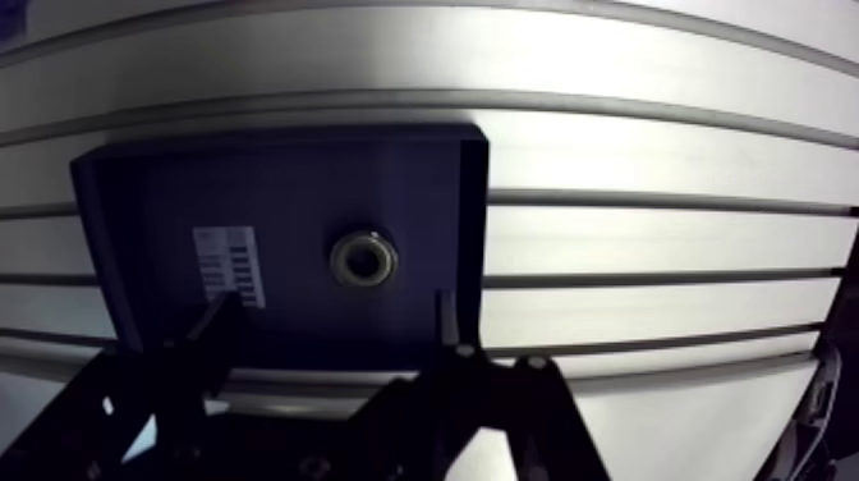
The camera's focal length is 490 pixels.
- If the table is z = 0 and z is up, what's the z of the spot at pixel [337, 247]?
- 1.7 cm
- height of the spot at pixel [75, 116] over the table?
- 0.0 cm
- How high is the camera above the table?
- 23.4 cm
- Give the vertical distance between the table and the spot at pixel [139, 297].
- 2.0 cm
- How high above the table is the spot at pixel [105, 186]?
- 2.3 cm
